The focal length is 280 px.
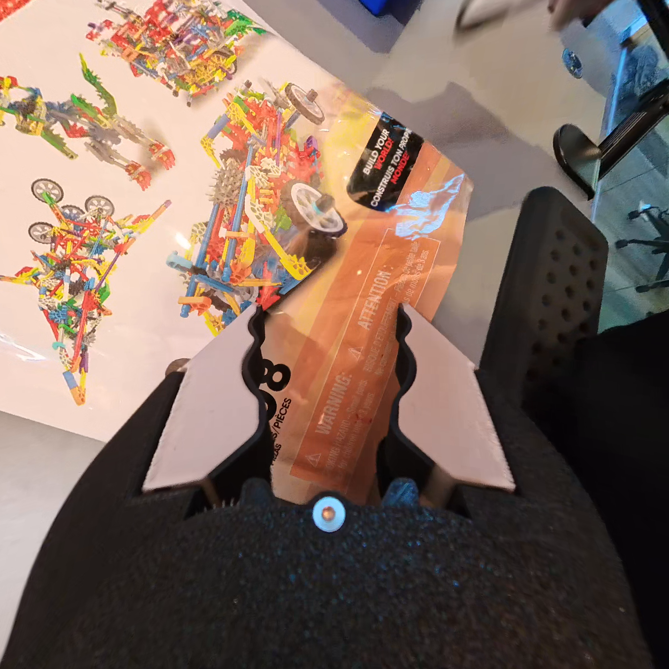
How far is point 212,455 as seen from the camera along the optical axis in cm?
6.5

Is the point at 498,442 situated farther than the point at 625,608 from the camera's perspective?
Yes

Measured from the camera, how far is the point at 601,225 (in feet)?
6.821

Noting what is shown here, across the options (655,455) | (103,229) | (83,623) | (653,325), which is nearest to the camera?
(83,623)

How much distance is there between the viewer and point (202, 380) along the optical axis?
3.39 inches

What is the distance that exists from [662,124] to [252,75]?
4.376m

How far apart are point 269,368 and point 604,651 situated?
13.6 cm

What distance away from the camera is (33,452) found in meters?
0.114

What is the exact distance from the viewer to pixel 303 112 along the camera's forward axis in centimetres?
17.3

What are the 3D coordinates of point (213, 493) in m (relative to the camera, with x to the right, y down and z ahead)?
(-0.027, 0.035, 0.062)

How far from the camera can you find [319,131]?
17.7 cm

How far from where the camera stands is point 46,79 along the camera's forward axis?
0.420 feet

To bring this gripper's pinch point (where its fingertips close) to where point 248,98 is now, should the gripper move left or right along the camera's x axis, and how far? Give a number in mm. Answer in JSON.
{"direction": "left", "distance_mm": 50}

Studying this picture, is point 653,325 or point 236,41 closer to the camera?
point 236,41

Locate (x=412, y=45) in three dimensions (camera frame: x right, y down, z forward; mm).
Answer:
(63, -235, 228)

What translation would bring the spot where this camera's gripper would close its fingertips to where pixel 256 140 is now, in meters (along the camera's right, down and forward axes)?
(-0.045, -0.095, 0.008)

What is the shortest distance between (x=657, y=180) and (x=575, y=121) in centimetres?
358.4

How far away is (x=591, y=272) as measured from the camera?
247mm

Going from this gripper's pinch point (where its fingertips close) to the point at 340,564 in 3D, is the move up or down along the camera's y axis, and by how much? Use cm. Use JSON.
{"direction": "down", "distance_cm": 5.2}

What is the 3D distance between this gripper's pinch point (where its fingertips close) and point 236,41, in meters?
0.166

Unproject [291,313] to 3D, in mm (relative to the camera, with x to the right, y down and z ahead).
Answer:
(-24, -12, 158)

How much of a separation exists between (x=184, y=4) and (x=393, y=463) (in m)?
0.253

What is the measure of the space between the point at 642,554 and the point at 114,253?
1.025ft

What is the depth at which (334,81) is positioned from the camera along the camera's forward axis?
18.5cm

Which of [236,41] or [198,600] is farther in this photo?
[236,41]

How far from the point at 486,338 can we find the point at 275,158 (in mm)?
191

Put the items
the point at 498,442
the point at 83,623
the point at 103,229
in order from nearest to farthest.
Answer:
1. the point at 83,623
2. the point at 498,442
3. the point at 103,229
